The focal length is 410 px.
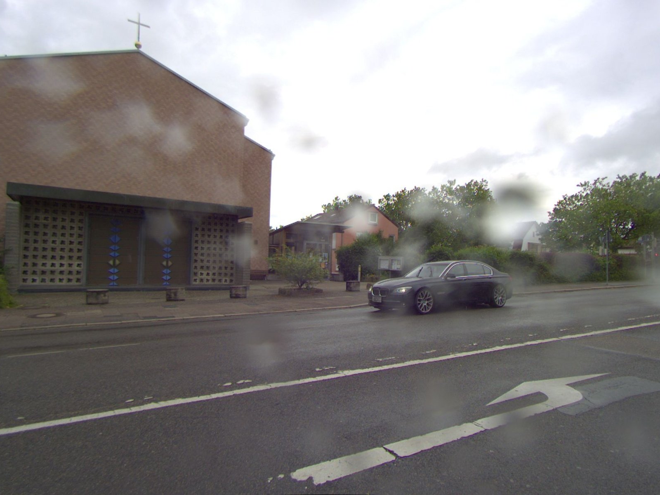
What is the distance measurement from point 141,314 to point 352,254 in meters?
20.7

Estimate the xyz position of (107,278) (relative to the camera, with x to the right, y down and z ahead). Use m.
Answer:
(-9.80, 1.32, 17.86)

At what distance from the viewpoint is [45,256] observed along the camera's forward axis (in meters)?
16.6

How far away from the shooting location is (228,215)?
68.2ft

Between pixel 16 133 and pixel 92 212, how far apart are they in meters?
5.81

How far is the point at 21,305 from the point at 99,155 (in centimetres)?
1217

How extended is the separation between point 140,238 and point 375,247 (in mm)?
16379

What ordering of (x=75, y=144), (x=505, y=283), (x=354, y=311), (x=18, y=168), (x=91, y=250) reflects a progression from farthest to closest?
(x=75, y=144), (x=18, y=168), (x=91, y=250), (x=505, y=283), (x=354, y=311)

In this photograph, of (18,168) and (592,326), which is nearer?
(592,326)

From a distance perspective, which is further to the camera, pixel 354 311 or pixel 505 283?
pixel 505 283

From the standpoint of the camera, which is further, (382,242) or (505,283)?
(382,242)

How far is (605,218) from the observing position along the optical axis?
155 ft

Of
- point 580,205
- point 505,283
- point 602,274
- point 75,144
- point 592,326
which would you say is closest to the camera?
point 592,326

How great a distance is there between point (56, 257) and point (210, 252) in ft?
21.0

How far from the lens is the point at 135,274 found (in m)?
18.5

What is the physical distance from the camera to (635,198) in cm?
4764

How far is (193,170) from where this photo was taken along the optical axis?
23403 millimetres

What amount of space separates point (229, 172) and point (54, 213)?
9.87 metres

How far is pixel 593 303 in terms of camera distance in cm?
1243

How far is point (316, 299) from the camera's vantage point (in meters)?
13.8

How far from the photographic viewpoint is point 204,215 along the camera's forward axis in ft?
66.0

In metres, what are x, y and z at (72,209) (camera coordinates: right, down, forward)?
(-10.83, -1.53, 17.09)

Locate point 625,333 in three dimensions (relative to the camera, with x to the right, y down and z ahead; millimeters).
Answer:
(5534, 1538, 7592)
